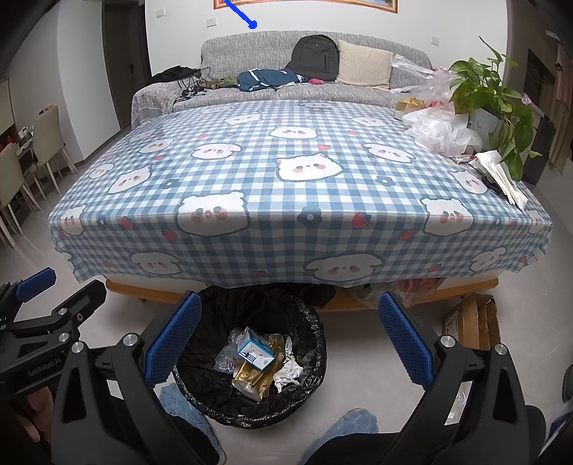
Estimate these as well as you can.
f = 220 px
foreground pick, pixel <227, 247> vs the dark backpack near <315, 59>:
pixel <227, 247>
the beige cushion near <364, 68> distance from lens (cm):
121.7
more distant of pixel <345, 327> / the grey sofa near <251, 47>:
grey sofa near <251, 47>
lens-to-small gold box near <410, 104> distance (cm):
51.1
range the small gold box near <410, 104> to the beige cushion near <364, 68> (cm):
109.0
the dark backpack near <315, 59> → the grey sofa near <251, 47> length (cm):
52.5
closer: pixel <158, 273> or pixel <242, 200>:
pixel <242, 200>
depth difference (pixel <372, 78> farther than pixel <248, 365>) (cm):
80.6
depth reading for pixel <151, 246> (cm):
31.5
